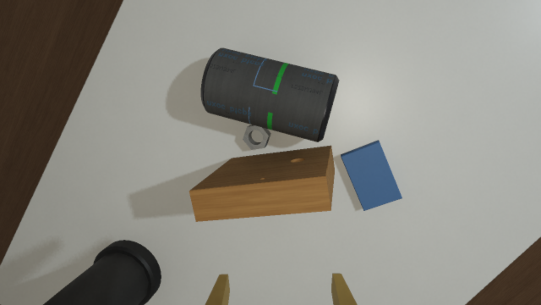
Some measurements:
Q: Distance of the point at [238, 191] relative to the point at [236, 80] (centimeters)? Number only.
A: 10
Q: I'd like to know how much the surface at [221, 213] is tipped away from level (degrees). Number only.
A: 0
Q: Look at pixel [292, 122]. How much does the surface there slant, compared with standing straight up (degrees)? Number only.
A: 61
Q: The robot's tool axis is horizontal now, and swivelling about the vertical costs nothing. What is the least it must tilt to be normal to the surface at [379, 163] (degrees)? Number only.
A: 90
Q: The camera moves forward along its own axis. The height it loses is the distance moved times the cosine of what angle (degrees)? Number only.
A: 18
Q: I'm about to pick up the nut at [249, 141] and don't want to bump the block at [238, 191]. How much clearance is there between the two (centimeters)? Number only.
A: 1
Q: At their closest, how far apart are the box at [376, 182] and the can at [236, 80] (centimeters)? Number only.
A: 3
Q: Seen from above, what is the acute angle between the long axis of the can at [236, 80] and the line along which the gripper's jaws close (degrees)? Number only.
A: 14
